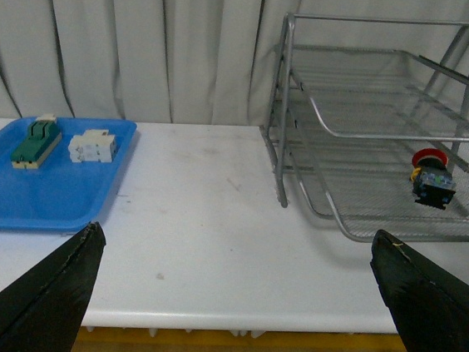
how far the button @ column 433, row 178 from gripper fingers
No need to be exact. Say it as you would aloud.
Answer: Three hundred seventy-three millimetres.
